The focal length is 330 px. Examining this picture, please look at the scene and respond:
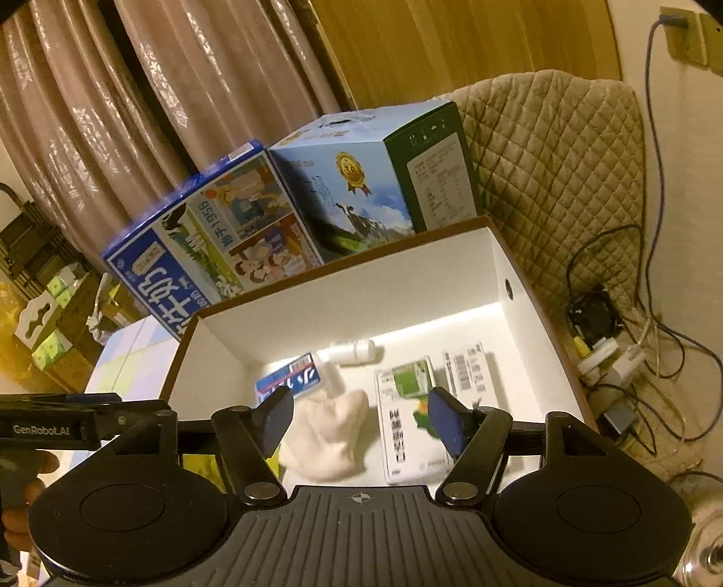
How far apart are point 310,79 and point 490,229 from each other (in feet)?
3.53

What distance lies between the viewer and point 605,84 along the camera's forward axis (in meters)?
0.36

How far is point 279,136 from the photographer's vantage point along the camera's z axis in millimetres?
1226

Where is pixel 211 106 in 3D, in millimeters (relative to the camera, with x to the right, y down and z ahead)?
(-606, -829, 1088)

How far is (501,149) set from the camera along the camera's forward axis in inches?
17.38

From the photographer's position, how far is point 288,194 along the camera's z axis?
44.4 centimetres

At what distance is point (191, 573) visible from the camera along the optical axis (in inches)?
1.33

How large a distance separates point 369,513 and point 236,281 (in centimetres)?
47.9

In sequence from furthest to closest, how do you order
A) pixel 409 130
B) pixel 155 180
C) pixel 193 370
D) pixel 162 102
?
pixel 155 180, pixel 162 102, pixel 193 370, pixel 409 130

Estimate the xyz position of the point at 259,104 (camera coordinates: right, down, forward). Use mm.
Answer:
(-399, -813, 1109)

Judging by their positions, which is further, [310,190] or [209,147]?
[209,147]

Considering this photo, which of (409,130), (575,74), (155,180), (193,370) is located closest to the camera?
(409,130)

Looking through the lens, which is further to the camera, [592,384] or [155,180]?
[155,180]

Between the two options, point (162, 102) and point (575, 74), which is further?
point (162, 102)

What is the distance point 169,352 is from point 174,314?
121 mm

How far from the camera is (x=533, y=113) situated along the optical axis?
1.316 feet

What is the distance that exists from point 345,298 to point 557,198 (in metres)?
0.41

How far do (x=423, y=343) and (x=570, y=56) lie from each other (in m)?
0.54

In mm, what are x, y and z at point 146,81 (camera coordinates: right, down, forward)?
(-905, -967, 959)

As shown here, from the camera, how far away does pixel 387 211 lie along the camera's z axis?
0.37m

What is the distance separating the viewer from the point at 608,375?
426 mm

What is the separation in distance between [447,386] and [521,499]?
247mm

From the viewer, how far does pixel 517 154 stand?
43.9 cm
